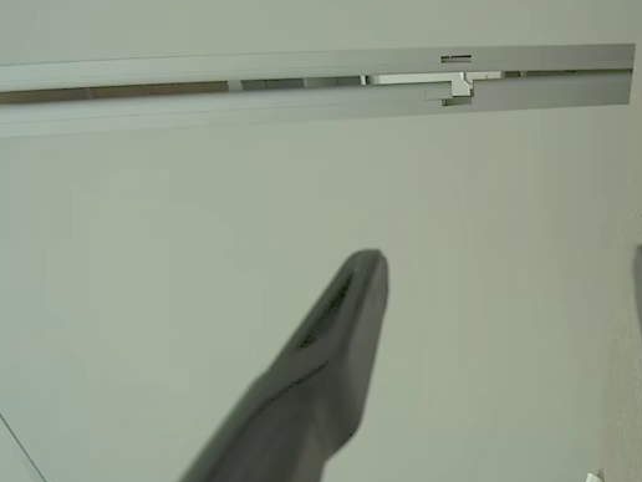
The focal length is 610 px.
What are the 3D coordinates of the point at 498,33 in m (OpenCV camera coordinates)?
(0.202, -0.242, 0.681)

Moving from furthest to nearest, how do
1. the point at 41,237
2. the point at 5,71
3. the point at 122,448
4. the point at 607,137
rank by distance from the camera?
the point at 122,448
the point at 41,237
the point at 5,71
the point at 607,137

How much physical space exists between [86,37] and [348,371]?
0.778 meters

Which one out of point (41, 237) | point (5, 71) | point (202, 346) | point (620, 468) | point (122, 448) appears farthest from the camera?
point (122, 448)

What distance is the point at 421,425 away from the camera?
3.535ft

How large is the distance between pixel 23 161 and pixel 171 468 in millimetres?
616

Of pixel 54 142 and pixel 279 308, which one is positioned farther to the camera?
pixel 279 308

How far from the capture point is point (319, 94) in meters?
0.765

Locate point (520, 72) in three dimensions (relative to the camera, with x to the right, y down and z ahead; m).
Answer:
(0.239, -0.205, 0.710)

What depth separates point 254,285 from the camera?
0.949 meters

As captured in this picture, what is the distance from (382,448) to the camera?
1120 millimetres

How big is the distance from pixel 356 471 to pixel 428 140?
0.679m

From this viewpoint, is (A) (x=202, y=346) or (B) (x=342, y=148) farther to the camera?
(A) (x=202, y=346)

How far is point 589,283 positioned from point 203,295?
1.863ft

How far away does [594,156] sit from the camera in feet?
2.432

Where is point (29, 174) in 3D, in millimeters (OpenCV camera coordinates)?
(-362, -86, 902)

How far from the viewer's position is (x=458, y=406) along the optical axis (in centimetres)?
103.7

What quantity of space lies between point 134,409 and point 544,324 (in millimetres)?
692

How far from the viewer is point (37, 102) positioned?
83.9cm

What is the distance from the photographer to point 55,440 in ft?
3.978

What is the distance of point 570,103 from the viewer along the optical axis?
0.710 meters

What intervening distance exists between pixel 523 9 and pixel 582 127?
170 mm
